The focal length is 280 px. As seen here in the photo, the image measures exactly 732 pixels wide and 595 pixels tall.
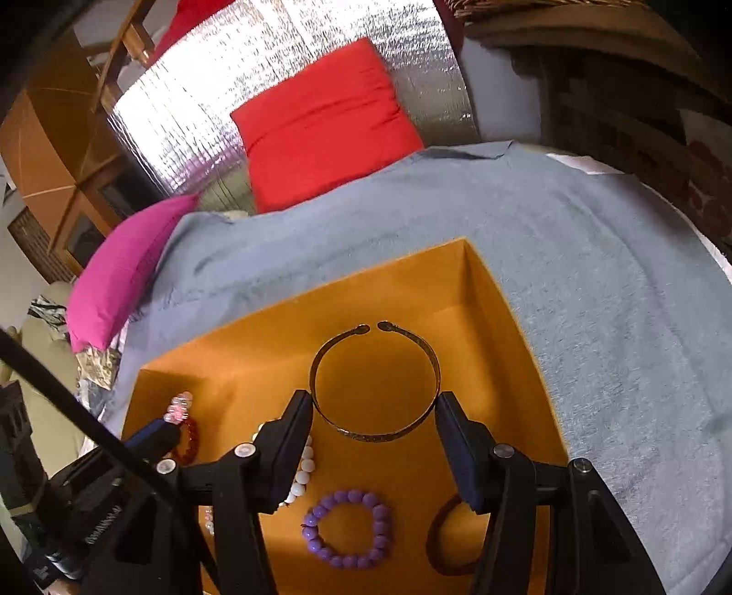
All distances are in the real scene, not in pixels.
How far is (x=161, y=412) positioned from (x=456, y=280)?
13.65 inches

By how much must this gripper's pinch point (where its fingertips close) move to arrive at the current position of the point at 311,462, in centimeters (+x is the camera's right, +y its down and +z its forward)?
(-3.9, 5.6, 3.7)

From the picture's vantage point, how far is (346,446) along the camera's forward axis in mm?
173

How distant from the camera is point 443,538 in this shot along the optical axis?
0.115 meters

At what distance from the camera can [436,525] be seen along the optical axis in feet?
0.396

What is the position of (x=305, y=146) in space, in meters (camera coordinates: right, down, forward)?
(-0.140, -0.380, 0.511)

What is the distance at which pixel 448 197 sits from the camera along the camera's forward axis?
0.310 metres

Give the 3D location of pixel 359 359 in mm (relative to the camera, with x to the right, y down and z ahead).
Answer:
(-8, 28, 211)

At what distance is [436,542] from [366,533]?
1.61 inches

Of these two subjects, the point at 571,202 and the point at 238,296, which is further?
the point at 238,296

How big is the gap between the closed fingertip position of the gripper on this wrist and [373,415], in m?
0.056

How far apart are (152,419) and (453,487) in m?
0.320

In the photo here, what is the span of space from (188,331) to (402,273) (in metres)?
0.350

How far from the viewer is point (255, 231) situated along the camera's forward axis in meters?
0.460

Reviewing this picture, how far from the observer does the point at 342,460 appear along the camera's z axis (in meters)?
0.167

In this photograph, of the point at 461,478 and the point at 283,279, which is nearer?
the point at 461,478

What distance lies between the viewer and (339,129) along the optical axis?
48.8 centimetres

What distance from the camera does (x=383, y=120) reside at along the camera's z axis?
47.0cm

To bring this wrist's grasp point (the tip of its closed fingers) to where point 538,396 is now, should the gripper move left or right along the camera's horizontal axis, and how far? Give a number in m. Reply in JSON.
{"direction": "right", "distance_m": 0.069}

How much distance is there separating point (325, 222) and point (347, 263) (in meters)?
0.124

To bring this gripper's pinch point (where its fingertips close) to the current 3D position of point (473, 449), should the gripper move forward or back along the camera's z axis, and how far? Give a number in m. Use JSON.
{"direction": "back", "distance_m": 0.054}

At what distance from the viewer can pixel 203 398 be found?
258 millimetres

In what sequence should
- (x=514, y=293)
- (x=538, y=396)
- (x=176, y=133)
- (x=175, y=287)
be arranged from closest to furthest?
(x=538, y=396)
(x=514, y=293)
(x=175, y=287)
(x=176, y=133)

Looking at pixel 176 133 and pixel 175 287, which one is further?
pixel 176 133

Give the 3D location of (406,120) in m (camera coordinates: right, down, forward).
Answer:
(0.077, -0.429, 0.483)

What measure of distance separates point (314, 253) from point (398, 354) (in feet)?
0.640

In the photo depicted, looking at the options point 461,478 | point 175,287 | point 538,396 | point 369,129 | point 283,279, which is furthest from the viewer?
point 369,129
